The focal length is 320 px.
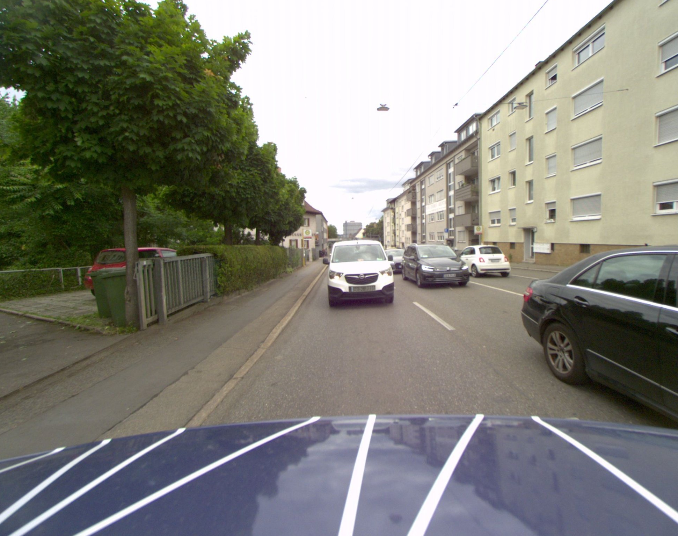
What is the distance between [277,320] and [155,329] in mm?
2325

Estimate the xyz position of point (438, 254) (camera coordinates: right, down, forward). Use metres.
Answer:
(4.16, -0.57, 12.72)

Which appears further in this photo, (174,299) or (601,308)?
(174,299)

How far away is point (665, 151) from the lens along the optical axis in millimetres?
11518

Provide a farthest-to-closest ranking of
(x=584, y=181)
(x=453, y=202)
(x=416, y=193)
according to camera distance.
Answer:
(x=416, y=193)
(x=453, y=202)
(x=584, y=181)

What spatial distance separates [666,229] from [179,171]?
683 inches

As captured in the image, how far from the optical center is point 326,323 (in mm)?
7322

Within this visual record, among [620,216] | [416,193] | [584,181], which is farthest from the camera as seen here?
[416,193]

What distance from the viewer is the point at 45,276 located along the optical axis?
13.4 m

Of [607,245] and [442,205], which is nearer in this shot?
[607,245]

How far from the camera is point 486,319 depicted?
644cm

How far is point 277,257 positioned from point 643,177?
17.1m

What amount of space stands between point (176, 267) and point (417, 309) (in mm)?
5593

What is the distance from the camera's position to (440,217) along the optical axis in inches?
1648

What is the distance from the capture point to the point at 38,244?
14224 mm

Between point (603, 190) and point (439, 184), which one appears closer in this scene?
point (603, 190)

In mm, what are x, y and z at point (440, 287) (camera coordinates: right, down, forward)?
(3857, 714, 11598)

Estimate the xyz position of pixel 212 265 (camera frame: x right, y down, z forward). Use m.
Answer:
(-3.31, -0.09, 8.99)

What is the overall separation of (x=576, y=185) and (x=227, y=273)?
61.5 ft

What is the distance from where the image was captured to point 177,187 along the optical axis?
590 centimetres

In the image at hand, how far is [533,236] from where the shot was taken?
21.8 m

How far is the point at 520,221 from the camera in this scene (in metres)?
22.3

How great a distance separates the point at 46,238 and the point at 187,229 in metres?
5.34
